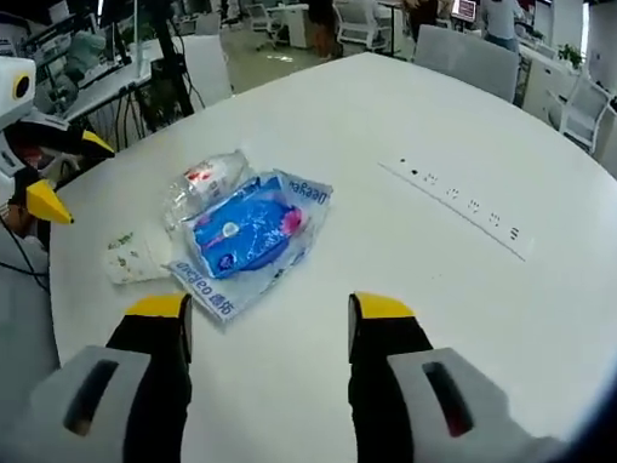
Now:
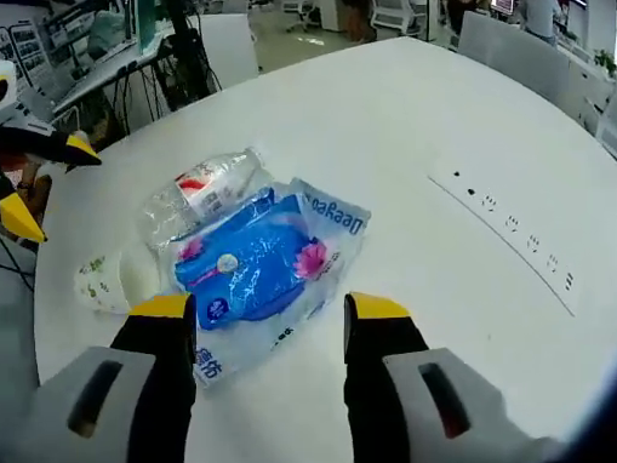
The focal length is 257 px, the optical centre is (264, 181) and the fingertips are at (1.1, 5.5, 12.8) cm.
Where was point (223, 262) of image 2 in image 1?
[227, 228]
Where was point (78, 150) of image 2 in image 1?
[93, 144]
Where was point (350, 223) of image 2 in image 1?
[318, 196]
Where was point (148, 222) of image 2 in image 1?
[164, 207]
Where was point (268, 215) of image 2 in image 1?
[258, 193]
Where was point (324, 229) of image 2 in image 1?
[299, 200]
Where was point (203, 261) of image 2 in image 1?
[212, 227]
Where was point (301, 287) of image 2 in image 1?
[286, 243]
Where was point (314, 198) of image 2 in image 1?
[290, 180]
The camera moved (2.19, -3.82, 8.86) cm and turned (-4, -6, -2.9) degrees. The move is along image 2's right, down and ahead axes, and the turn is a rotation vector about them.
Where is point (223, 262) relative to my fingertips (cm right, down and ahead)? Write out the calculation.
Match in image 1: (227, 228)
Lens distortion: small
Corrected for the turn = (227, 228) rotated by (4, 6, 2.9) degrees = (253, 208)
Parallax in y = 208 − 262 = -54 px
Pixels from centre = 208 − 181 = 27 px
Depth = (focal length × move down − pixels from centre × move ahead) ÷ parallax = (257 × (-3.82) − 27 × 8.86) ÷ (-54) = (-981.74 − 239.22) ÷ (-54) = -1220.96 ÷ (-54) = 22.6 cm
Right of the camera ≈ -3.7 cm
Down from the camera ≈ 7.5 cm
From the fingertips = (right, down, depth) − fingertips = (-3.7, 7.5, 22.6) − (1.1, 5.5, 12.8) = (-4.8, 2.0, 9.8) cm
Between the fingers? no
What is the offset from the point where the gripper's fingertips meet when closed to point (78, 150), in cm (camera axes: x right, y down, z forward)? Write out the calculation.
Match in image 1: (93, 144)
Lens distortion: too large to triangulate
Depth ≈ 22.0 cm
Right of the camera ≈ -19.9 cm
Down from the camera ≈ -3.2 cm
From the fingertips = (right, down, depth) − fingertips = (-19.9, -3.2, 22.0) − (1.1, 5.5, 12.8) = (-21.0, -8.7, 9.2) cm
Between the fingers? no
